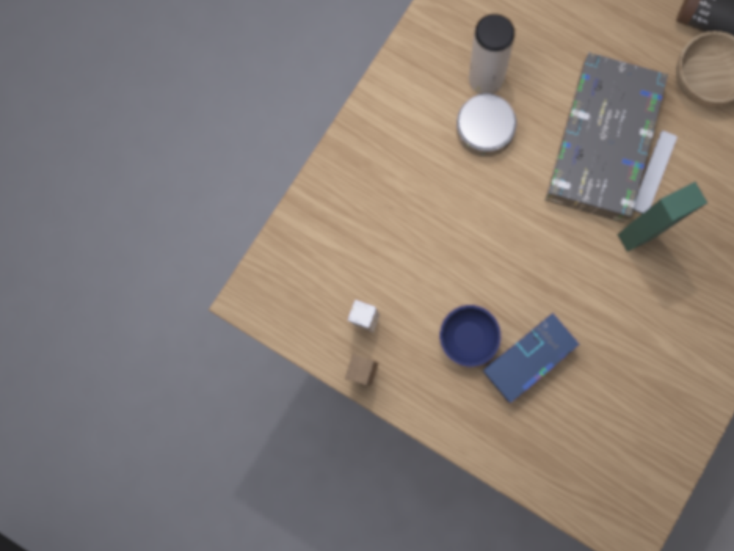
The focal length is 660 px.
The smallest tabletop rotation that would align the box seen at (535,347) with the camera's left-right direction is 39°.
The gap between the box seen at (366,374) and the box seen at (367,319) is 4 centimetres.
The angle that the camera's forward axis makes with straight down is 11°.
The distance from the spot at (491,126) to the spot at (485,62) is 9 centimetres.
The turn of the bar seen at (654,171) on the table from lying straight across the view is 66°.
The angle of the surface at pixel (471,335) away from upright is 90°.
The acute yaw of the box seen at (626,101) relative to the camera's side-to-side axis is 73°.
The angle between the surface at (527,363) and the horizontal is 0°.
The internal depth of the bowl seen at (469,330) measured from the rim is 3 centimetres.
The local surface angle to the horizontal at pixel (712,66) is 0°.
